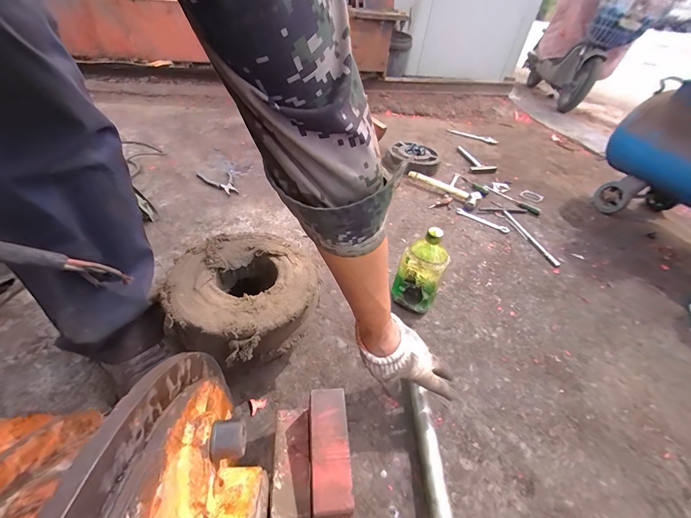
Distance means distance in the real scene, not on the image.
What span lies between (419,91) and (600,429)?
6.901ft

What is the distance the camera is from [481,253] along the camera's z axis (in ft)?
2.93

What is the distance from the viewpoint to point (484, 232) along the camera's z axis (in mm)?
969

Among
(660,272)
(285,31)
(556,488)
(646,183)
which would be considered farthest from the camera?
(646,183)

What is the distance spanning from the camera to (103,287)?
0.43 metres

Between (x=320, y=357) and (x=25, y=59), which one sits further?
(x=320, y=357)

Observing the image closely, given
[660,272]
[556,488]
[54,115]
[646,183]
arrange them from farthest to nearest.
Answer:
[646,183]
[660,272]
[556,488]
[54,115]

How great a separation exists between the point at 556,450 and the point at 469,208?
0.78 meters

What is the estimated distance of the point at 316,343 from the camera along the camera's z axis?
0.60 meters

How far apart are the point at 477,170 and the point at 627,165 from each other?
0.50m

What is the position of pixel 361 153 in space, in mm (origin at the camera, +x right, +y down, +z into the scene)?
(12, -83, 235)

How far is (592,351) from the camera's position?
2.130 ft

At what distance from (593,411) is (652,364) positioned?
0.22m

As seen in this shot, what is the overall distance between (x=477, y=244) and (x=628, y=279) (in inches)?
16.12

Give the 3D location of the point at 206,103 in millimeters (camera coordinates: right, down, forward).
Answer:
(-745, -829, 1584)

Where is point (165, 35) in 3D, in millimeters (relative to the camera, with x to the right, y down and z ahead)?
(-846, -1051, 1393)

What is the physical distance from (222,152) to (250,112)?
1.15 m

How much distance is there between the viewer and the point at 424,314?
2.234 feet

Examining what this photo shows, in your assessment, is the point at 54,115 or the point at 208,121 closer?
the point at 54,115

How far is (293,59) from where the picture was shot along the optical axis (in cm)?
18.8

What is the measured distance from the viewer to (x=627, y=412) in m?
0.55

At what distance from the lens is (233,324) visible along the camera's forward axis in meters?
0.45

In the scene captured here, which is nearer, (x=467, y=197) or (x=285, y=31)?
(x=285, y=31)
